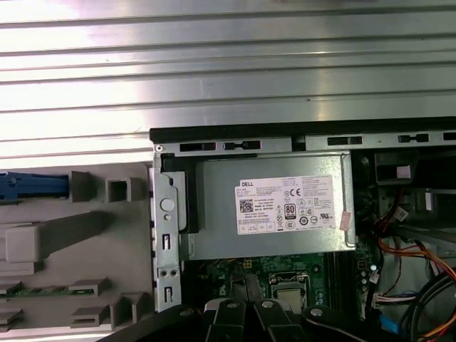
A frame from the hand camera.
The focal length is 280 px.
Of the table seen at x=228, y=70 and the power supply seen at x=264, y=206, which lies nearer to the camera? the power supply
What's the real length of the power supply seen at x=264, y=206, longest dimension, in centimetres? 12.0 cm
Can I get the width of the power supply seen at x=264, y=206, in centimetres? 7.9 cm
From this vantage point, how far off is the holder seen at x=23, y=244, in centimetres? 22.7 cm
